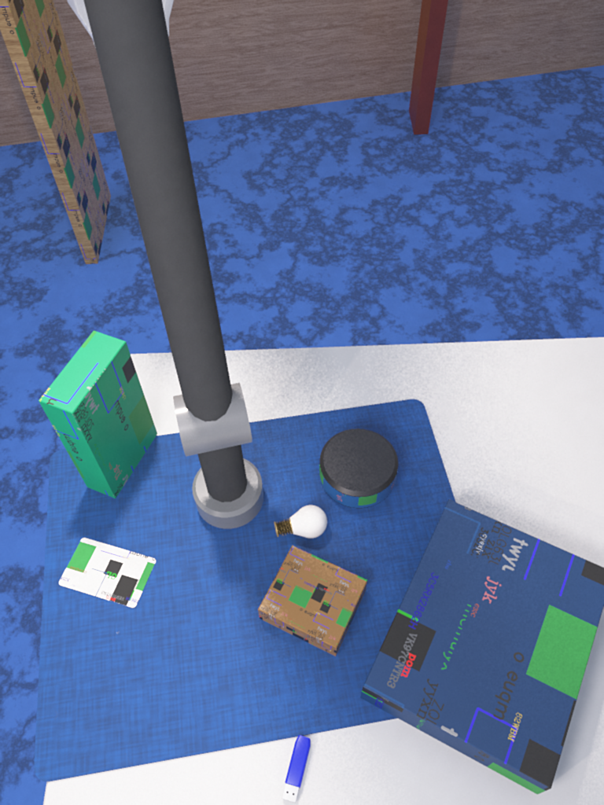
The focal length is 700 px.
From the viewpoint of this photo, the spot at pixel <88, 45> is 249 cm away.
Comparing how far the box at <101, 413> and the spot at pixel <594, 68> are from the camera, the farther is the spot at pixel <594, 68>.
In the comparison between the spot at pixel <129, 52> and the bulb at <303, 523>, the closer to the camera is the spot at pixel <129, 52>.
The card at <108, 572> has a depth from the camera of 72 cm.
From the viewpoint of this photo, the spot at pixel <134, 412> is 74 cm away.
